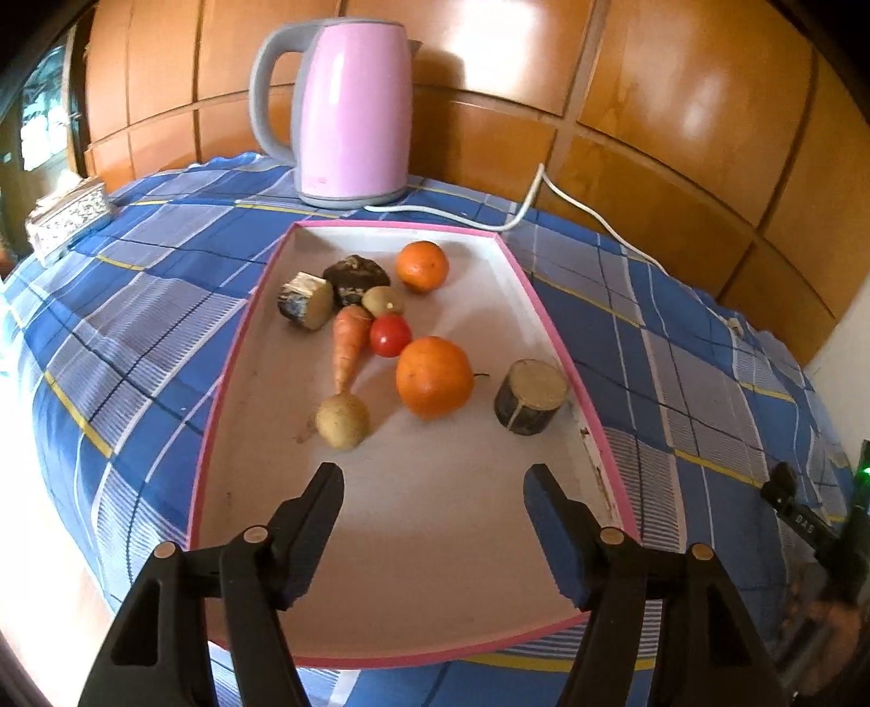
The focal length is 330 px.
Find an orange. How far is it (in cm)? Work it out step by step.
Location: (433, 371)
Edges: (420, 338), (446, 414)
Size in the image = sqrt((446 - 420)**2 + (414 - 338)**2) = 80 px
Real size ~ 3.8 cm
Distance = focal length * real size / size in the image = 330 * 3.8 / 80 = 15.7 cm
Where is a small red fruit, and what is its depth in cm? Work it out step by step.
Location: (391, 335)
Edges: (373, 350), (404, 319)
Size in the image = sqrt((404 - 373)**2 + (350 - 319)**2) = 44 px
Real size ~ 2.5 cm
Distance = focal length * real size / size in the image = 330 * 2.5 / 44 = 18.8 cm
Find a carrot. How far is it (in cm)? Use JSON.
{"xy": [352, 322], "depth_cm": 18.8}
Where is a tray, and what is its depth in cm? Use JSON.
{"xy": [433, 568], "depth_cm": 12.8}
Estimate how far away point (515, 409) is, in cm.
16.9
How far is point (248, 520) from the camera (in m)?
0.125
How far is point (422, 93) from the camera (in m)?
0.367
